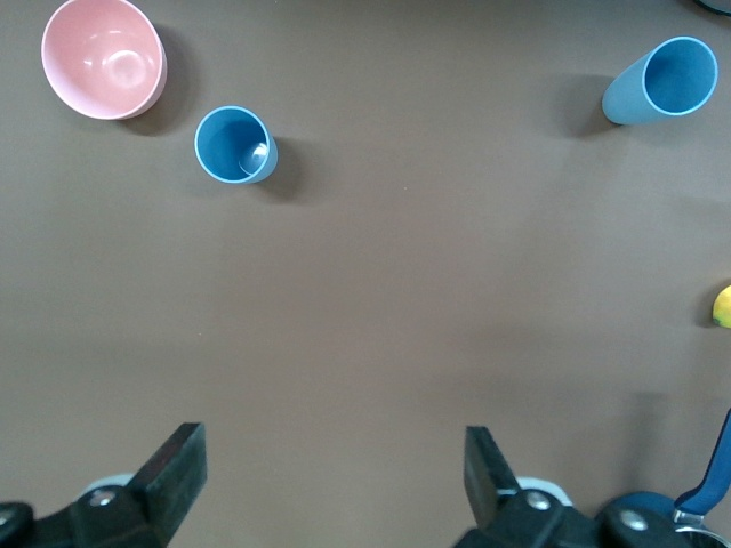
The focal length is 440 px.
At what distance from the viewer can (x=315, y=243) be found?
1.904ft

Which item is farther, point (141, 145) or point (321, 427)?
point (321, 427)

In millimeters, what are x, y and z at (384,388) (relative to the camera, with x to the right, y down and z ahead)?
(22, 156, 608)

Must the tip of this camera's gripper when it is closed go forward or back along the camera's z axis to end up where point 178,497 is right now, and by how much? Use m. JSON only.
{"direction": "back", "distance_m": 0.036}

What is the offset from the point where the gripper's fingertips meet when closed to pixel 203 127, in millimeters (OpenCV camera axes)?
(-162, -216, 298)

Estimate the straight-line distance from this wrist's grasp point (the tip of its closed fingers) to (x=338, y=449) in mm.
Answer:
494

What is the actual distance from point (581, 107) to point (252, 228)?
0.449 meters

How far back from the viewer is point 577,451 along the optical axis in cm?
62.3

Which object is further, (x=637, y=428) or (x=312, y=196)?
(x=637, y=428)

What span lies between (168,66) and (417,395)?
0.536 meters

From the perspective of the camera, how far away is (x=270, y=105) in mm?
556

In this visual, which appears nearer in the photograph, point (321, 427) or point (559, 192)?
point (559, 192)

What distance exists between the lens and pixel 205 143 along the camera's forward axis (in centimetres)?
47.6

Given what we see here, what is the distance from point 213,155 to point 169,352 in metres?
0.279

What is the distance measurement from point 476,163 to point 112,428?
24.28 inches

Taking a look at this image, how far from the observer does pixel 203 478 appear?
0.498ft

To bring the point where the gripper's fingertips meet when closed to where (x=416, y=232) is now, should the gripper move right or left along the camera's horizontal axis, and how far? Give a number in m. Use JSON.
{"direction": "right", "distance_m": 0.073}

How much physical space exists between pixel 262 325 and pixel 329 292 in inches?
4.01

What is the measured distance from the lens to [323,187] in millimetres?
570

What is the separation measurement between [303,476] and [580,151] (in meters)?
0.581

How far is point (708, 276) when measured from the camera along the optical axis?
1.930 feet

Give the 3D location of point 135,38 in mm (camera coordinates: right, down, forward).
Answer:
(-278, -283, 522)

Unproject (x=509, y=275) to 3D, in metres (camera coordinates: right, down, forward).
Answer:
(0.188, 0.000, 0.587)

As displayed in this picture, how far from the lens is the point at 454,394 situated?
2.001 ft

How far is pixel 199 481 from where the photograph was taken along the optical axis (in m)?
0.146
